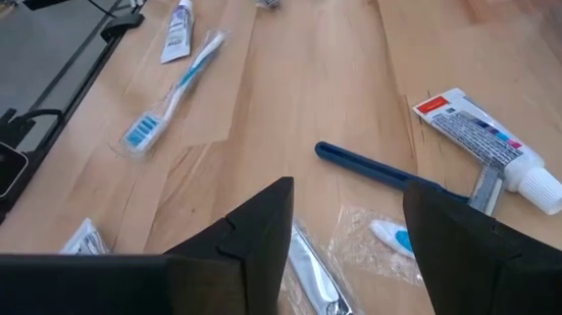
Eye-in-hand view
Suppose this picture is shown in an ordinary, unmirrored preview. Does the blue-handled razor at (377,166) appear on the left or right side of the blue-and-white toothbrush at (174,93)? right
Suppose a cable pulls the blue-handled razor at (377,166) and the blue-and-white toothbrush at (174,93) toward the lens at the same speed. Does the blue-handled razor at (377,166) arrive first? yes
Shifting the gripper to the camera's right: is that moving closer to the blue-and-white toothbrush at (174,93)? no
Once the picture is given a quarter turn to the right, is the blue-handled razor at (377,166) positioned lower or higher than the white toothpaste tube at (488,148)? higher
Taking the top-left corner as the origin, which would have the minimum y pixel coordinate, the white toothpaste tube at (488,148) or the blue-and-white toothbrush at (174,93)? the blue-and-white toothbrush
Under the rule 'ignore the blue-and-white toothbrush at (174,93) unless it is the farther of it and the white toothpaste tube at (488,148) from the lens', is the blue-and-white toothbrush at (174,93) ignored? no
